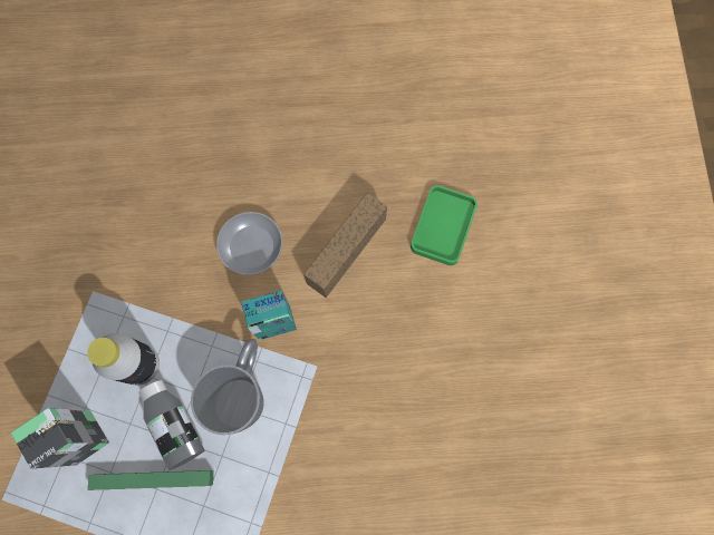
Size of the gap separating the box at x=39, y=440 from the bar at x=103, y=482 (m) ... 0.022 m
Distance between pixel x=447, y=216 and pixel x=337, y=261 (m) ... 0.165 m
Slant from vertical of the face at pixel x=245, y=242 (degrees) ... 90°
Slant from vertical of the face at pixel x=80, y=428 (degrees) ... 0°
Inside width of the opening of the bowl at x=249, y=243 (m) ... 0.079 m
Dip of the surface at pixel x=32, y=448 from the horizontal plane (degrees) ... 0°
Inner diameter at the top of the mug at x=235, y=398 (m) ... 0.070 m
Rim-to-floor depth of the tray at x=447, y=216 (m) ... 0.012 m
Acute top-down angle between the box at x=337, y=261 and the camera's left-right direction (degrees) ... 54°
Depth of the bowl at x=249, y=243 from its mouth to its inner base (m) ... 0.017 m
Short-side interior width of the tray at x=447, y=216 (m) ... 0.057 m
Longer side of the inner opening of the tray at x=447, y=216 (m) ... 0.087 m
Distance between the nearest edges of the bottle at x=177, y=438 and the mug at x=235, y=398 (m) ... 0.022 m
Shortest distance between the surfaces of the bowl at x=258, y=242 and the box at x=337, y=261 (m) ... 0.044 m
